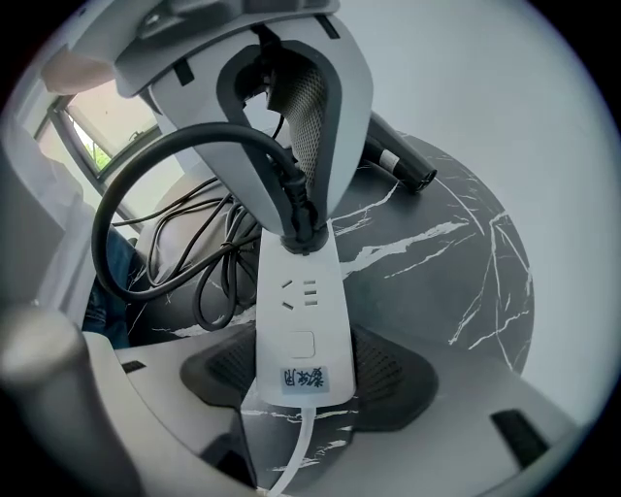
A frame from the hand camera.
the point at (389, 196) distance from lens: 174 millimeters.
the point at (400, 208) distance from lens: 161 millimeters.
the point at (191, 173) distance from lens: 278 millimeters.
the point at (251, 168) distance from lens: 67 millimeters.
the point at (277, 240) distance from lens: 100 millimeters.
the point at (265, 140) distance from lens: 58 millimeters.
